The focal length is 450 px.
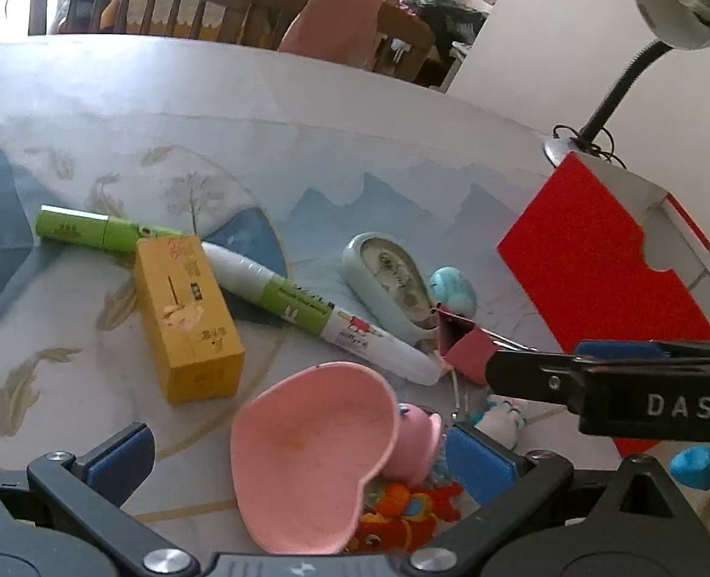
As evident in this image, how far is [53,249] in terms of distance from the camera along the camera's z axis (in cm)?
20.0

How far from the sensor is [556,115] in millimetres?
909

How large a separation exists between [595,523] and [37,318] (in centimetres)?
22.0

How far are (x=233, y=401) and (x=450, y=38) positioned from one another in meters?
3.56

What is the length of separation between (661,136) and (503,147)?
0.43 meters

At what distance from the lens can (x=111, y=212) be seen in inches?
9.17

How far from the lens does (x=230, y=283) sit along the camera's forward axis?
220 millimetres

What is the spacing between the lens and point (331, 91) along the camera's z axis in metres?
0.46

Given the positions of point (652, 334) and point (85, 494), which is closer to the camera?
point (85, 494)

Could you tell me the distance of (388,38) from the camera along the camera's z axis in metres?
0.98

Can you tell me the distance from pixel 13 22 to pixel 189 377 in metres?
3.20

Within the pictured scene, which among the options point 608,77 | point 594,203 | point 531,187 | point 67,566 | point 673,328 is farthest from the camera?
point 608,77

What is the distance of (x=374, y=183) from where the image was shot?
0.36 meters

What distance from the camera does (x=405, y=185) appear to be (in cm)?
37.8

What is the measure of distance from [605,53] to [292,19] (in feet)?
2.23

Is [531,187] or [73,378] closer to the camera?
[73,378]

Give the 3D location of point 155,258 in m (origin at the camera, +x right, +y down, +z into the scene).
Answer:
(-0.087, -0.014, 0.187)

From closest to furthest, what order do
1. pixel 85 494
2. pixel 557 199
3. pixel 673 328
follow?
pixel 85 494, pixel 673 328, pixel 557 199

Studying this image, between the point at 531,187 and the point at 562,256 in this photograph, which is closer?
the point at 562,256

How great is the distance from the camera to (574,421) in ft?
0.90

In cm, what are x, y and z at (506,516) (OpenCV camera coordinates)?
(2.8, 4.0, 7.1)

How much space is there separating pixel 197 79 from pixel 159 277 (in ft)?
0.91

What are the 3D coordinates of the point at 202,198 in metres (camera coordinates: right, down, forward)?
(-0.094, -0.058, 0.270)
